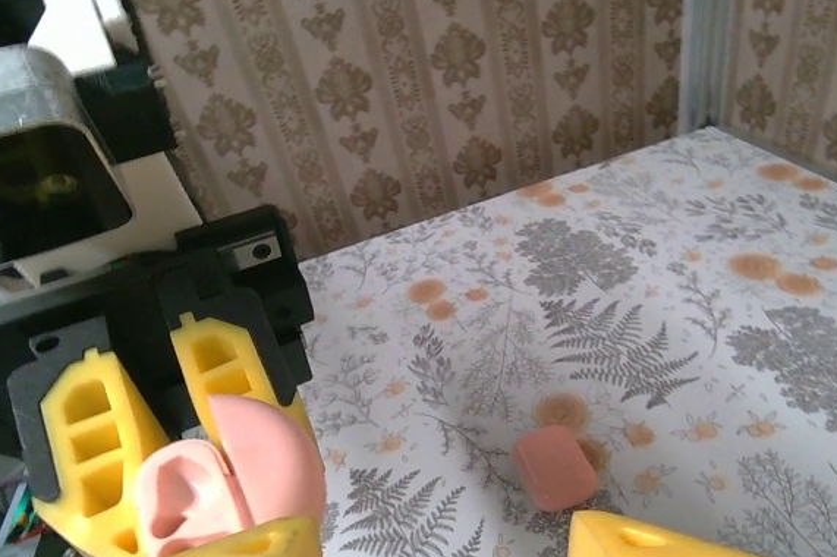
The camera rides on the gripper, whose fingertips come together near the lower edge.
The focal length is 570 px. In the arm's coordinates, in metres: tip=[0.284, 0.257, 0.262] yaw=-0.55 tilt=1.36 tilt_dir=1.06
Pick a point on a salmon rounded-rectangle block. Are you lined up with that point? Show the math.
Salmon rounded-rectangle block: pixel (559, 477)
Spot straight below the gripper: below the picture
Gap right in the picture ~ 0.036 m
Gap up in the picture ~ 0.177 m
Picture right, in the arm's axes = (cos(yaw), sin(yaw)) = (cos(-0.55), sin(-0.55)) = (0.853, -0.523)
Picture up, in the arm's axes = (-sin(yaw), cos(yaw)) = (0.523, 0.853)
Move = gap right * picture right + gap up * picture up = 0.036 * (0.853, -0.523) + 0.177 * (0.523, 0.853) = (0.123, 0.132) m
Goal = tip + move = (0.284, 0.257) + (0.123, 0.132) = (0.407, 0.389) m
Length of the move = sqrt(0.123**2 + 0.132**2) = 0.180 m
Lined up (within 0.02 m)? 0.180 >= 0.02, so no
